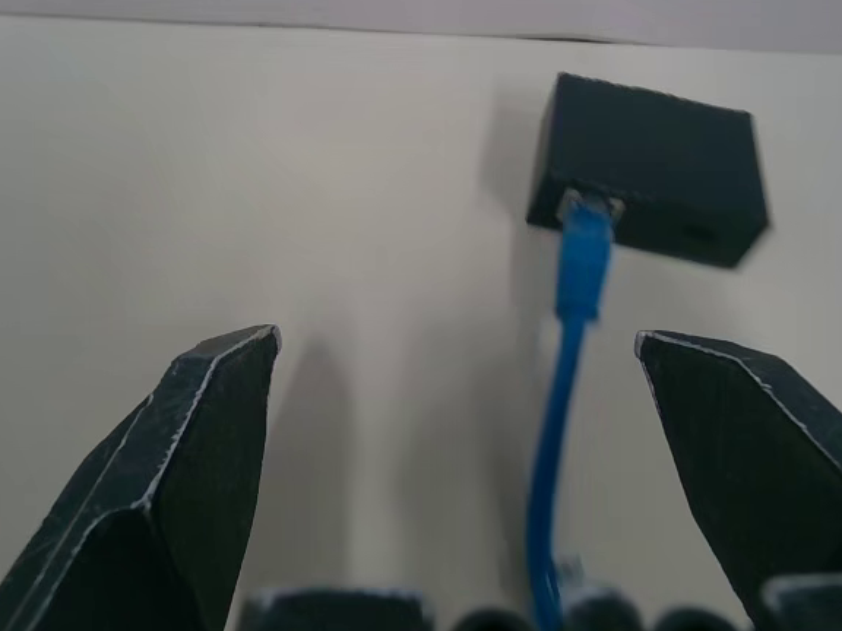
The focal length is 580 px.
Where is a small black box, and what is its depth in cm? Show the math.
Position in the image: (677, 216)
Endpoints: (539, 146), (763, 196)
Size in the image = √((763 - 539)² + (196 - 146)²) = 230 px
Real size ≈ 5.6 cm
Distance from the camera = focal length · real size / size in the image = 580 · 5.6 / 230 = 14.1 cm
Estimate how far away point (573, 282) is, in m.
0.134
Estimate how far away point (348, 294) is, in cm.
13.7
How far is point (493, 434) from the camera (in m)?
0.118
